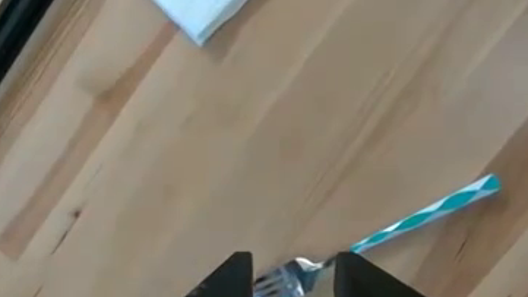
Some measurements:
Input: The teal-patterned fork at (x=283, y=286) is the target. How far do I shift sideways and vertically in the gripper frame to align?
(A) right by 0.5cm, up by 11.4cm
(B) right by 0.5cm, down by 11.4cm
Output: (B)
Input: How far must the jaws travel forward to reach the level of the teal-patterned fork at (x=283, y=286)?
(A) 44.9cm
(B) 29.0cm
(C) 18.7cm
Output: (C)
